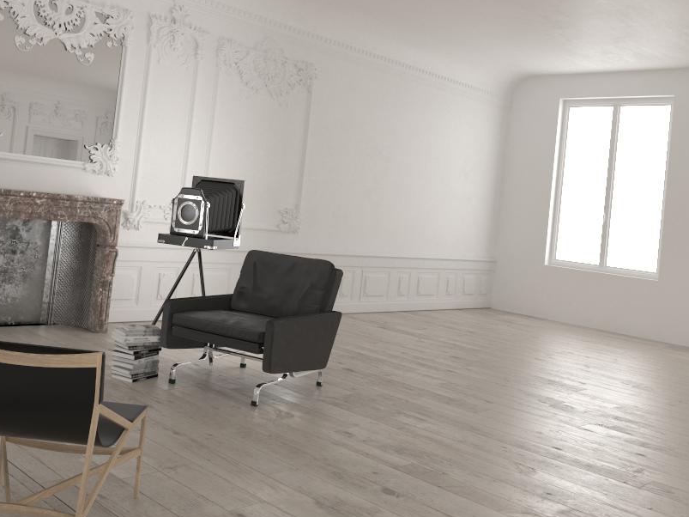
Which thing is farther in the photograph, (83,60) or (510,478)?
(83,60)

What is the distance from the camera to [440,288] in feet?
38.1

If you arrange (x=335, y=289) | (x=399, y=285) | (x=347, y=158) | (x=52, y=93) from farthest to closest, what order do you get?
1. (x=399, y=285)
2. (x=347, y=158)
3. (x=52, y=93)
4. (x=335, y=289)

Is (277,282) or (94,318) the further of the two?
(94,318)

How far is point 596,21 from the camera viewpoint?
862cm

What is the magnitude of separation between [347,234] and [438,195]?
2.01 m

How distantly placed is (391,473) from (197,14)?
5.53 m

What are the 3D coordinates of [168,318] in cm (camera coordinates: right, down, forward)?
(-126, 42, 549)

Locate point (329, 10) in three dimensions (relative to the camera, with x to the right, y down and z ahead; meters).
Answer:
(-0.18, -3.00, 8.95)

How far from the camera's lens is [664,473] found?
4.75m

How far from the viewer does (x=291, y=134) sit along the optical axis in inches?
356

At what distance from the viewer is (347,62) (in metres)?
9.58

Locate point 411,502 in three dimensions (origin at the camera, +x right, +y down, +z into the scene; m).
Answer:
(0.32, 1.17, 3.81)

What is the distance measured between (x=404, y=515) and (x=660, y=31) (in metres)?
7.25

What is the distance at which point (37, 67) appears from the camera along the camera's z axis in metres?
6.69

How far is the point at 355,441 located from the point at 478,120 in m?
8.16

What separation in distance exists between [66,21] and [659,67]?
804 centimetres

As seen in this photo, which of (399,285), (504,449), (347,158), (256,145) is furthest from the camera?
(399,285)

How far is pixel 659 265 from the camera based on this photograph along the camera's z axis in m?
11.0

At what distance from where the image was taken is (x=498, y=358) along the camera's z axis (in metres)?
8.03

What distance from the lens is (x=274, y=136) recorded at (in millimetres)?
8855

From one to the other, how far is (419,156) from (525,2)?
10.5ft

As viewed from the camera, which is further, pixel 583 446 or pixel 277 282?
pixel 277 282
